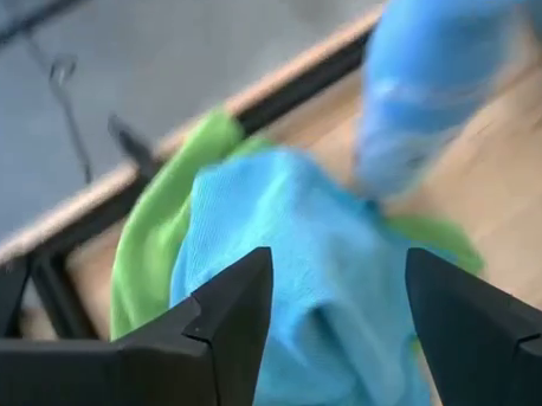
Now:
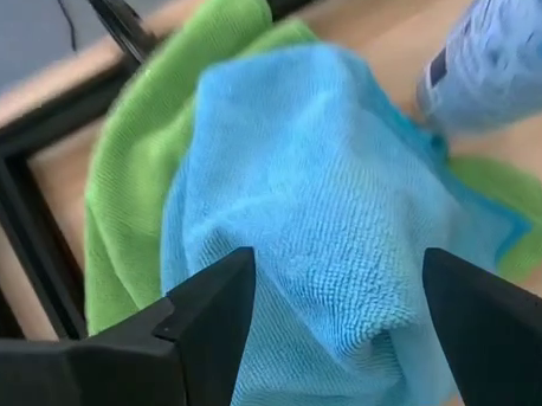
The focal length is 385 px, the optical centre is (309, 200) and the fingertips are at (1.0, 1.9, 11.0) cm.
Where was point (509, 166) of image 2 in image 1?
[435, 218]
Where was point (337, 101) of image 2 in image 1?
[286, 181]
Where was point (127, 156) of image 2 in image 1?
[143, 243]
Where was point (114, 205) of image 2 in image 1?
[134, 278]
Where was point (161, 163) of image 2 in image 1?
[168, 245]
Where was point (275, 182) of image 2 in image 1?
[248, 242]
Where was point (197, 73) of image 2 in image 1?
[192, 179]
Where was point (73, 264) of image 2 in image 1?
[99, 337]
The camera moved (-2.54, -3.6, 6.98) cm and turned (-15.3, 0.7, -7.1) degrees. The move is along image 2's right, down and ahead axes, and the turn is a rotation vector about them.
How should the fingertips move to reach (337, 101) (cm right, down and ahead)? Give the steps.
Same point in image 1: (286, 181)
Lens distortion: small
Without the rotation = (286, 181) rotated by (15.3, -0.7, 7.1) degrees = (289, 71)
Disparity in x = 289 - 337 = -48 px
Pixels from centre = 289 - 309 = -20 px
Depth = (focal length × move right - pixels from centre × move ahead) / disparity = (385 × (-2.54) - (-20) × 6.98) / (-48) = (-977.9 - (-139.6)) / (-48) = -838.3 / (-48) = 17.5 cm
Right of the camera = (x - centre x) × depth / focal length = (337 - 309) × 17.5 / 385 = 1.3 cm
Down from the camera = (y - centre y) × depth / focal length = (101 - 200) × 17.5 / 385 = -4.5 cm
Offset = (right, down, depth) - fingertips = (1.3, -4.5, 17.5) - (1.0, 1.9, 11.0) = (0.3, -6.4, 6.5) cm
Between the fingers? no
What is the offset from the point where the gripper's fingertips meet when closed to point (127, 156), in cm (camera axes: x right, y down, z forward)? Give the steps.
Same point in image 1: (143, 243)
Lens distortion: small
Without the rotation = (143, 243) rotated by (15.3, -0.7, 7.1) degrees = (137, 118)
Disparity in y = 118 - 156 = -38 px
Pixels from centre = 118 - 200 = -82 px
Depth = (focal length × move down - pixels from centre × move ahead) / disparity = (385 × (-3.6) - (-82) × 6.98) / (-38) = (-1386 - (-572.36)) / (-38) = -813.64 / (-38) = 21.4 cm
Right of the camera = (x - centre x) × depth / focal length = (127 - 309) × 21.4 / 385 = -10.1 cm
Down from the camera = (y - centre y) × depth / focal length = (156 - 200) × 21.4 / 385 = -2.4 cm
Offset = (right, down, depth) - fingertips = (-10.1, -2.4, 21.4) - (1.0, 1.9, 11.0) = (-11.1, -4.3, 10.4) cm
Between the fingers? no
